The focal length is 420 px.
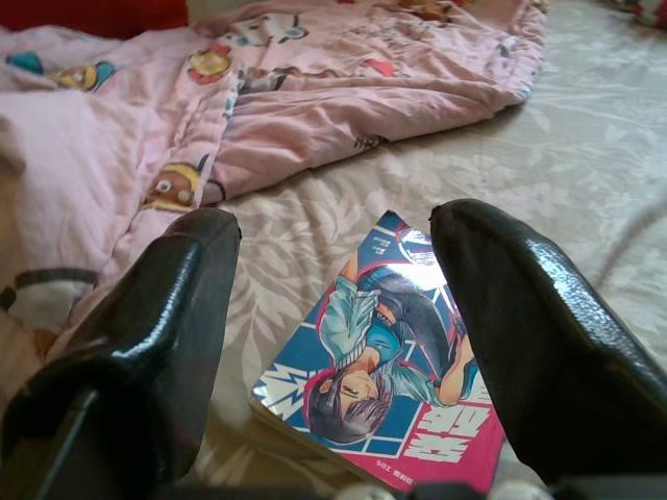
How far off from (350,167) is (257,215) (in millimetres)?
132

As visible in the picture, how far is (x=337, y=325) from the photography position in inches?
11.73

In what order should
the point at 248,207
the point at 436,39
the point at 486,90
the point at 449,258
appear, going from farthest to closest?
the point at 436,39 > the point at 486,90 > the point at 248,207 > the point at 449,258

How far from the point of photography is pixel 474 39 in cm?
78.4

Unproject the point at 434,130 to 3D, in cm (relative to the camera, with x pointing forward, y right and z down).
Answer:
(53.3, 13.2, -14.7)

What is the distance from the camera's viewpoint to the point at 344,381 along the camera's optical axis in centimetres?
26.9

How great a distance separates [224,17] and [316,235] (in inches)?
28.23

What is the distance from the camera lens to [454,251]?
0.095m

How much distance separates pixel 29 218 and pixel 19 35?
17.63 inches

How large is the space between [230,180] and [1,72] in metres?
0.327

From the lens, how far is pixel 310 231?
0.400 metres

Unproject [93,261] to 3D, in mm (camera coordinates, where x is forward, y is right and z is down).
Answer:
(307, -176, 12)

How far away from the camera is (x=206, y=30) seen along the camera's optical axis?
2.857 ft

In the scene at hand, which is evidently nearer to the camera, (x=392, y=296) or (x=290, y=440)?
(x=290, y=440)

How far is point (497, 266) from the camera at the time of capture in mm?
73

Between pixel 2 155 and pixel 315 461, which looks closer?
pixel 315 461

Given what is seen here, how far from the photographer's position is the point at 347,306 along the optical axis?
31.1 cm

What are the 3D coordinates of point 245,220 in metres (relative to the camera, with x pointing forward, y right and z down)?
(0.412, -0.085, -0.025)

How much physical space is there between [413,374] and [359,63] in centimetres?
55.0

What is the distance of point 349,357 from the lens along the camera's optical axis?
281 millimetres

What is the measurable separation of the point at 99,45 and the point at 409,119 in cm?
48.9

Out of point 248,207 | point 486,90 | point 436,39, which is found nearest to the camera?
point 248,207

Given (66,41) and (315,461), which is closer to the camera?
(315,461)
